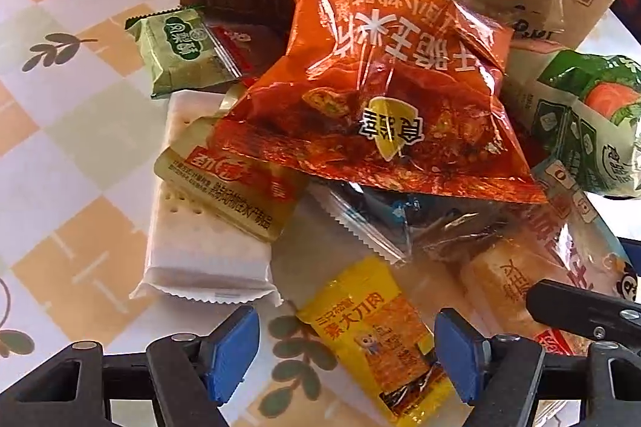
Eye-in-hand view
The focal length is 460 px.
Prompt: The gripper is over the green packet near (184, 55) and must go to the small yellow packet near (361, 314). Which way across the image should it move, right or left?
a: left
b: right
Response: b

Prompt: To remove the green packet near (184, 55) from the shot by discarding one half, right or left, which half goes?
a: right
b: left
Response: b

